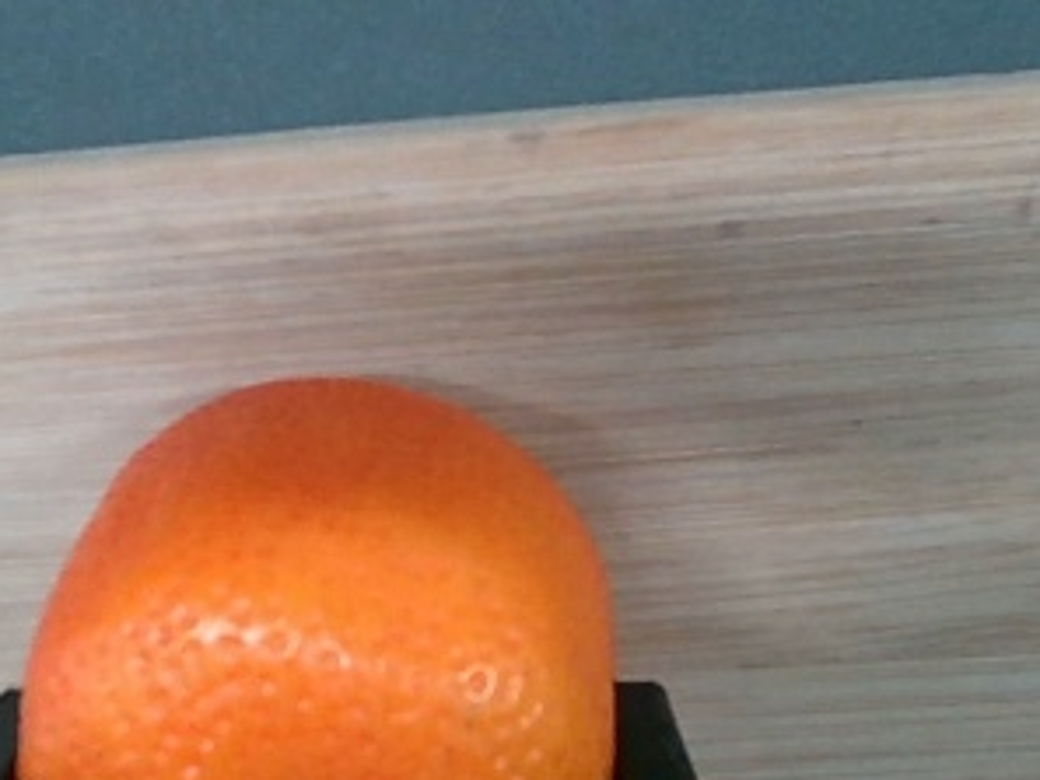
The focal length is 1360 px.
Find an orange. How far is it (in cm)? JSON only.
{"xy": [327, 596], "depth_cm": 12.9}
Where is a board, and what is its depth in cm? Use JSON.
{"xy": [971, 456], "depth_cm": 17.0}
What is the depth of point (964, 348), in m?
0.167
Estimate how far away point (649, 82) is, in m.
0.175
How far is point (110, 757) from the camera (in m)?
0.128
